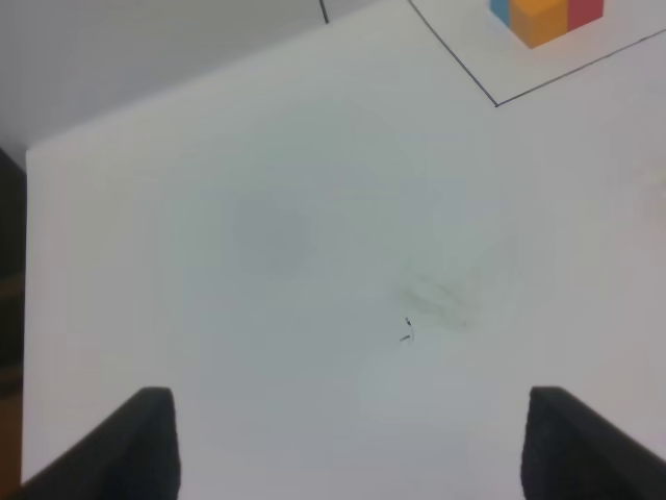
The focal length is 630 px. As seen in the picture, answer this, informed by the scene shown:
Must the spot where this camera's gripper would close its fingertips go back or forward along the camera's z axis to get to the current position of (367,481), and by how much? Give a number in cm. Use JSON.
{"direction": "forward", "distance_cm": 29.6}

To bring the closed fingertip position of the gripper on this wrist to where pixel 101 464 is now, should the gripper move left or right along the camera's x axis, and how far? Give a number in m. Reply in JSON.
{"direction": "left", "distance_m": 0.037}

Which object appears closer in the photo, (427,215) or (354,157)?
(427,215)

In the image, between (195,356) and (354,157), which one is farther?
(354,157)

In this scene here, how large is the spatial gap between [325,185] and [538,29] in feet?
0.884

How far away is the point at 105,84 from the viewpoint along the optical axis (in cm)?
73.2

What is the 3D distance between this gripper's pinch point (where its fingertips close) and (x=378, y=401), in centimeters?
33.9

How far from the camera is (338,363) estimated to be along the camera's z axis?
479 millimetres

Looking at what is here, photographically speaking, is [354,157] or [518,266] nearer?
[518,266]

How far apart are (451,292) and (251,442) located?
7.42 inches

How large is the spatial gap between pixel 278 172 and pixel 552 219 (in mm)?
266

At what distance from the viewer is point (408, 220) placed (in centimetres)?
55.2

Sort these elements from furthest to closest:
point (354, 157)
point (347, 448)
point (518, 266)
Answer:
point (354, 157)
point (518, 266)
point (347, 448)

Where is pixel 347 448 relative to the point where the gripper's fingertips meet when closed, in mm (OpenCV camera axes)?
(2, 104, 313)

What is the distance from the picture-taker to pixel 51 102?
726mm

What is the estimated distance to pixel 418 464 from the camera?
0.420m

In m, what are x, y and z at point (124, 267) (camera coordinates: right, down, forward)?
(-0.201, 0.012, 0.596)

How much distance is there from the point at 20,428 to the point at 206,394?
16.8 cm

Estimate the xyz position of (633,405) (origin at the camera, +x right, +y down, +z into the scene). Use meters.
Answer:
(0.189, 0.097, 0.409)

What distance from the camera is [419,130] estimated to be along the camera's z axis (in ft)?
2.033

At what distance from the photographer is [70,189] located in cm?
69.3

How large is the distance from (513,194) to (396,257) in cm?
11.5

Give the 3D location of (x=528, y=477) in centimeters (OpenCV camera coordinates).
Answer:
(3.6, 4.2, 12.1)

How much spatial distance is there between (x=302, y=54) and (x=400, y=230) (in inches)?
12.35

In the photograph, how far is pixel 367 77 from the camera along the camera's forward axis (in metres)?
0.693

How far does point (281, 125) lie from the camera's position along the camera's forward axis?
0.677 metres

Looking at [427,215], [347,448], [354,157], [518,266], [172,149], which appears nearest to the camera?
[347,448]
